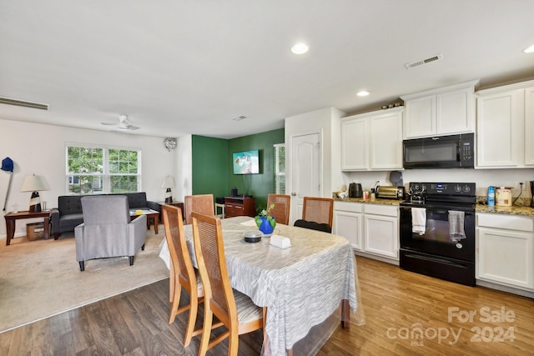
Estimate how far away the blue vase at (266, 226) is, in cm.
194.4
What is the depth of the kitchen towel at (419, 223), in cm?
287.7
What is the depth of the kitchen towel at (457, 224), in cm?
264.3
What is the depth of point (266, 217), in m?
1.96
